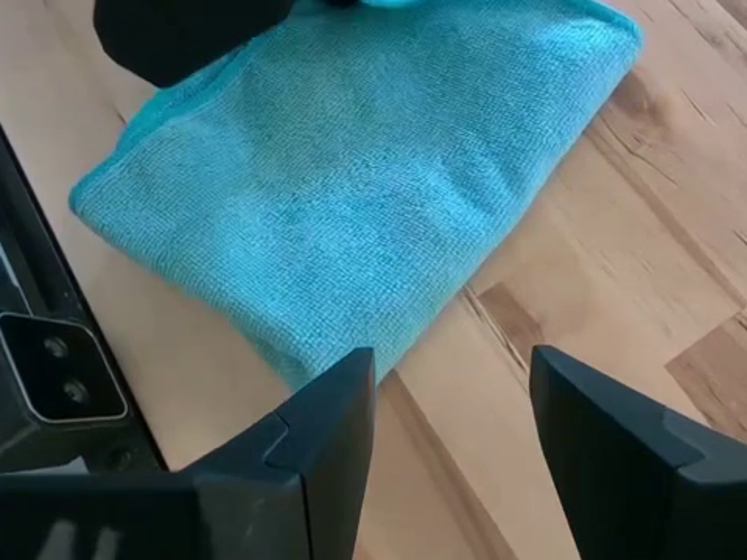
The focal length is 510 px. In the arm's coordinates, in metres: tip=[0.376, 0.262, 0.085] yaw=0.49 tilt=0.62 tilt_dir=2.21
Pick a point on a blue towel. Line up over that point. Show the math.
Blue towel: at (316, 181)
Going straight down, the gripper lands at: (460, 387)
Error right in the picture ≈ -0.057 m
Error up in the picture ≈ 0.084 m
Picture right, in the arm's axes = (cos(yaw), sin(yaw)) = (cos(0.49), sin(0.49)) = (0.882, 0.471)
Picture up, in the arm's axes = (-sin(yaw), cos(yaw)) = (-0.471, 0.882)
Move = error right × picture right + error up × picture up = -0.057 × (0.882, 0.471) + 0.084 × (-0.471, 0.882) = (-0.090, 0.047) m
New position = tip + move = (0.376, 0.262) + (-0.090, 0.047) = (0.286, 0.309) m
Distance to move = √((-0.090)² + 0.047²) = 0.102 m
Lined up before the move (within 0.02 m)? 0.102 ≥ 0.02, so no
